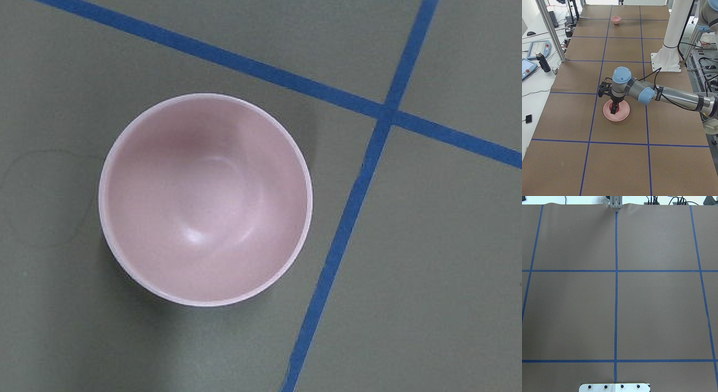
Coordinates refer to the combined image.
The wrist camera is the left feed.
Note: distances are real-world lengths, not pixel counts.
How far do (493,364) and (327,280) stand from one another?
0.132 metres

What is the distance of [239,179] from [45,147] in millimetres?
132

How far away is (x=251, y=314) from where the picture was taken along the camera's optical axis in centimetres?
34.9

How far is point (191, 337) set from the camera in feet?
1.136

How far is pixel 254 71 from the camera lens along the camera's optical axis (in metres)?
0.339

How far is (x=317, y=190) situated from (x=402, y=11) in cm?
13.0

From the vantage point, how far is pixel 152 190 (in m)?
0.323

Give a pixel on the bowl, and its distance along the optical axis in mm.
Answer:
(205, 198), 334 mm

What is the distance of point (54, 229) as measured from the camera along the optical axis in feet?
1.103

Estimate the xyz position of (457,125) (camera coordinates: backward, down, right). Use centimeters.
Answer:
(-34.9, -4.7, 13.2)

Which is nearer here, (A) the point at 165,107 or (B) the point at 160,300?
(A) the point at 165,107

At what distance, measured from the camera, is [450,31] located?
34.4 centimetres

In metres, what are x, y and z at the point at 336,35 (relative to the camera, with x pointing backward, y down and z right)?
(-0.340, -0.106, 0.050)

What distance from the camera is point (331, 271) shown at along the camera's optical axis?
1.152ft

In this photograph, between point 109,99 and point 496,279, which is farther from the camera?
point 496,279

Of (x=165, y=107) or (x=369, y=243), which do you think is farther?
(x=369, y=243)

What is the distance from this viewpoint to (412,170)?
350mm

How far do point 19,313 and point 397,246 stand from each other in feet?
0.865
